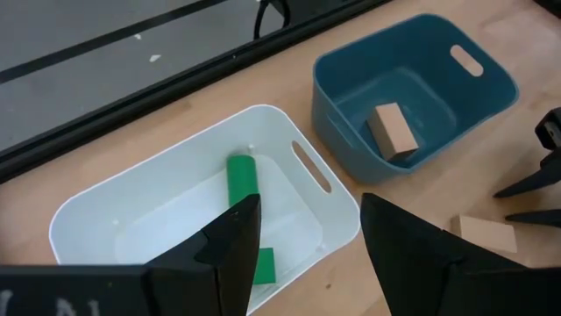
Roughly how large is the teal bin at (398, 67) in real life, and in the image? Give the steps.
Physical span ≈ 21.1 cm
Edge pixels: (324, 142), (473, 42)
Apparent span = √((473 - 324)² + (142 - 42)²) = 179 px
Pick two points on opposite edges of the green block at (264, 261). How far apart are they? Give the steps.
Physical span ≈ 3.0 cm
Edge pixels: (264, 248), (264, 283)
Apparent span = 283 - 248 = 35 px
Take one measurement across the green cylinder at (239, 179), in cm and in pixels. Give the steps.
Physical span ≈ 2.9 cm
Edge pixels: (228, 180), (257, 178)
Apparent span = √((257 - 228)² + (180 - 178)²) = 29 px
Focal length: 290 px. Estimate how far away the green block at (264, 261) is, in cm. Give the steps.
Depth = focal length × physical span / apparent span = 290 × 3.0 / 35 = 24.9 cm
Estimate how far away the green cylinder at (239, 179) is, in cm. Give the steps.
Depth = focal length × physical span / apparent span = 290 × 2.9 / 29 = 29.0 cm
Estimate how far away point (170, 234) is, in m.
0.273
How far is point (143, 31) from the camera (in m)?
1.554
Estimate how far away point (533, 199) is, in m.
0.337
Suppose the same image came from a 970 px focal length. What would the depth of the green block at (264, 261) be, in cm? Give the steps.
Depth = focal length × physical span / apparent span = 970 × 3.0 / 35 = 83.1 cm
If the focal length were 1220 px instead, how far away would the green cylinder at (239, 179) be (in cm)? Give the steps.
Depth = focal length × physical span / apparent span = 1220 × 2.9 / 29 = 122.0 cm
